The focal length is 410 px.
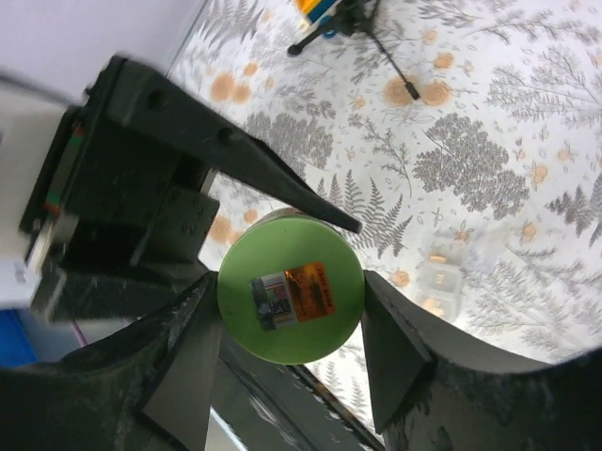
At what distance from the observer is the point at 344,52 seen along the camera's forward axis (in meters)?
0.530

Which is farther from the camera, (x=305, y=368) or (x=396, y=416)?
(x=305, y=368)

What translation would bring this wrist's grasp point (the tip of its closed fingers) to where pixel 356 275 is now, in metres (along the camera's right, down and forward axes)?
(0.022, -0.004, -0.016)

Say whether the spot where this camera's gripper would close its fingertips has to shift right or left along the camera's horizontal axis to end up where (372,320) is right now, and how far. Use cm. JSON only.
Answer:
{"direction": "right", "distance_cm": 2.5}

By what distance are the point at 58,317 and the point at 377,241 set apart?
375 mm

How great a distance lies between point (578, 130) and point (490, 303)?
0.188m

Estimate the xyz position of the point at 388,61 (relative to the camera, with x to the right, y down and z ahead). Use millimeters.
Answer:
(106, -200, 499)

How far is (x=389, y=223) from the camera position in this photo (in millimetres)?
469

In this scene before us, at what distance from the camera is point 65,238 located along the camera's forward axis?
15.2 centimetres

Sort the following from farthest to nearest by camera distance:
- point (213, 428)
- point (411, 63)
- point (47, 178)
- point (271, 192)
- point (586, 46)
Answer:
point (213, 428) > point (411, 63) > point (586, 46) > point (271, 192) > point (47, 178)

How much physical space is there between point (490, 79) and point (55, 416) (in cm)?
49.1

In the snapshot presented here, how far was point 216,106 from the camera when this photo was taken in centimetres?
62.2

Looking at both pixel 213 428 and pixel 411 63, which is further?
pixel 213 428

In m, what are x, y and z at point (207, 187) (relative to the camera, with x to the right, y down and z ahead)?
(-0.052, -0.021, 0.225)

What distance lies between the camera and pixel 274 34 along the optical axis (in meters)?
0.590

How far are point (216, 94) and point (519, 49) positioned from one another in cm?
40.9

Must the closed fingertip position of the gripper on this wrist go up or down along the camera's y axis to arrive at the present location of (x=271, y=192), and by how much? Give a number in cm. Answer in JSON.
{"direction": "up", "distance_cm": 3.4}

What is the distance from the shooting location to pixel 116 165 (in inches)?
6.05

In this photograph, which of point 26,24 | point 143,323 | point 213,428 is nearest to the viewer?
point 143,323

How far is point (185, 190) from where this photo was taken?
7.82 inches

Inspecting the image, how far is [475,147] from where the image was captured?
1.435ft

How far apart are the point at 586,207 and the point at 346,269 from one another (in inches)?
14.07

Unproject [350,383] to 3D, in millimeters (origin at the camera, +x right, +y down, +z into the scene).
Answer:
(56, 181, 462)

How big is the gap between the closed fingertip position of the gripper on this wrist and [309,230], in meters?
0.026

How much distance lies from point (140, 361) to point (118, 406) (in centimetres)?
1.2

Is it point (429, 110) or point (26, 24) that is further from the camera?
point (26, 24)

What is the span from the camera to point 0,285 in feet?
1.385
